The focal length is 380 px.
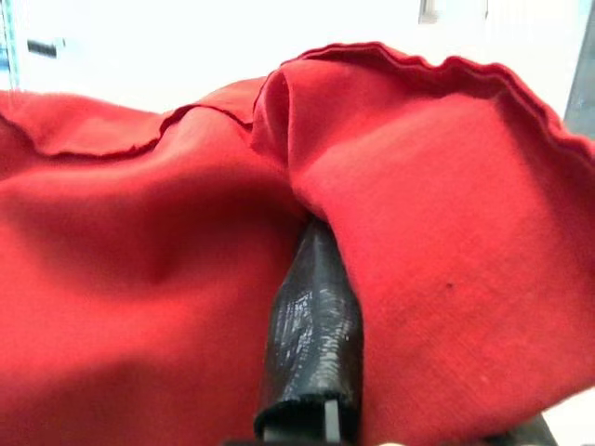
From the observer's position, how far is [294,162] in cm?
7.7

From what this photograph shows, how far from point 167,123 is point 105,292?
0.142 feet

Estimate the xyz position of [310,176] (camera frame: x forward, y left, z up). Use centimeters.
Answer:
(7.3, -0.3, 0.8)

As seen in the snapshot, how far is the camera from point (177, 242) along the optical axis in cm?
7.9

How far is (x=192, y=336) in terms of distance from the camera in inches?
2.80

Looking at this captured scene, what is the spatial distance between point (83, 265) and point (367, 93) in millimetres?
68

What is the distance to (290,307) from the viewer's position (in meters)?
0.058

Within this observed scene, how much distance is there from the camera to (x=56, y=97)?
10.9 centimetres

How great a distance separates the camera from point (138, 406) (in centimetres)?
6.7

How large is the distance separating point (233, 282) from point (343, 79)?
0.047 metres

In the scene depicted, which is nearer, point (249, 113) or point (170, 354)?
point (170, 354)

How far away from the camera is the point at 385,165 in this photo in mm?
63

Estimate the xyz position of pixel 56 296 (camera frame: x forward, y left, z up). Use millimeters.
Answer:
(76, 48, -16)

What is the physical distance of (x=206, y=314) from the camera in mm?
74

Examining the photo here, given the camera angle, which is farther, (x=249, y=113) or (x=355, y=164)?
(x=249, y=113)

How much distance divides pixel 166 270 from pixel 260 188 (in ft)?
0.086

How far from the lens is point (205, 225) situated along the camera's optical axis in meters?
0.081

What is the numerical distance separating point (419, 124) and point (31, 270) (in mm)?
82

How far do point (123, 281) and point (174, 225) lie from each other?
0.015m

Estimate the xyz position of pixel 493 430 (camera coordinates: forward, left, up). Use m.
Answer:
(0.061, -0.032, -0.035)
